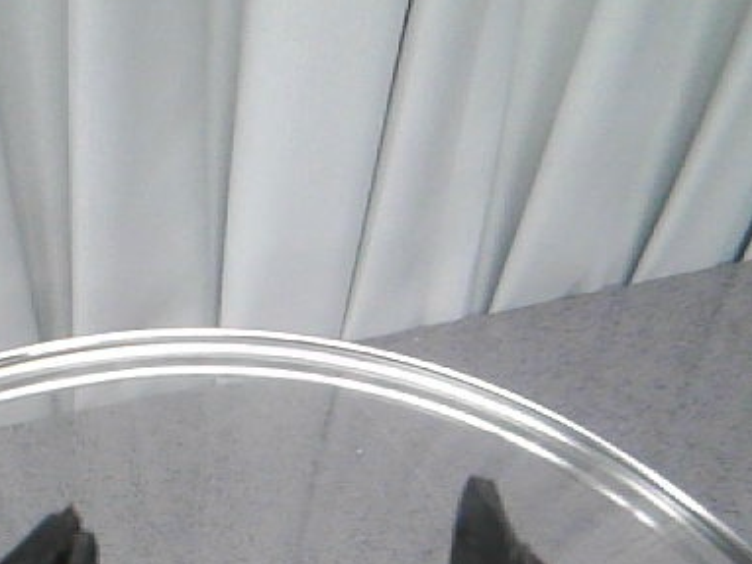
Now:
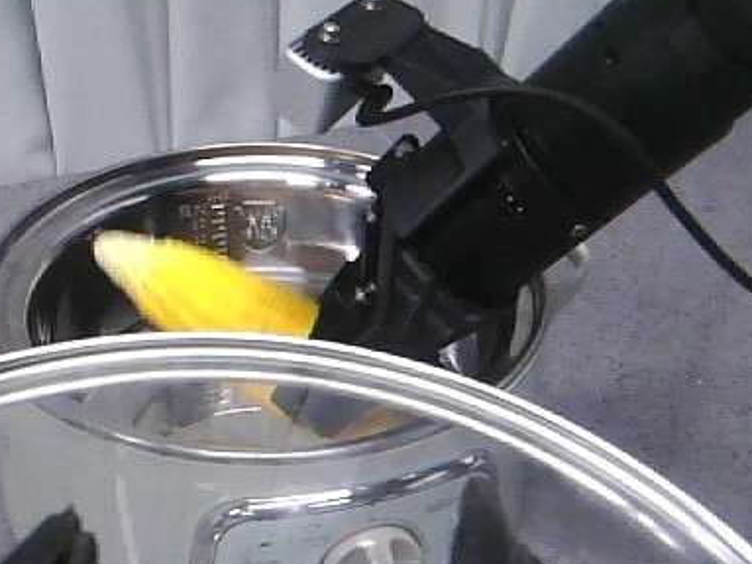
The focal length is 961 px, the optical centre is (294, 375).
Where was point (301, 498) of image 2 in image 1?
out of view
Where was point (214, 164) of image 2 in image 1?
out of view
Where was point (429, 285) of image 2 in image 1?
out of view
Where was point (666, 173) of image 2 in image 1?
moved
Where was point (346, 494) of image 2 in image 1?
out of view
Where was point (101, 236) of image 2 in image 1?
out of view
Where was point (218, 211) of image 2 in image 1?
out of view
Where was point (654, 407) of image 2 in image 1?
out of view
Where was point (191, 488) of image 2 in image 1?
out of view
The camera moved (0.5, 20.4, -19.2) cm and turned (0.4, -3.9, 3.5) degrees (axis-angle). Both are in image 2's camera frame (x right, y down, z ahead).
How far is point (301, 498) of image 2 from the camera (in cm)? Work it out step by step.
Match in image 1: out of view, so can't triangulate
Depth by eye: about 31.4 cm
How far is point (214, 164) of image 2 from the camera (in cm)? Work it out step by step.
Match in image 1: out of view, so can't triangulate
Depth by eye: about 48.9 cm
